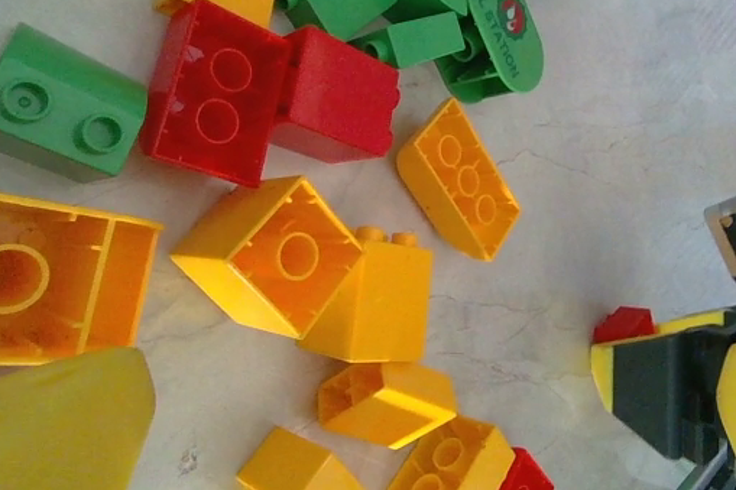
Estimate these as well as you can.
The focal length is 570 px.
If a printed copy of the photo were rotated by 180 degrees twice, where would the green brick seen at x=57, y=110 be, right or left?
left

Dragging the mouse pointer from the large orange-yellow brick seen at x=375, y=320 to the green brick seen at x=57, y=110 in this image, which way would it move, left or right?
left

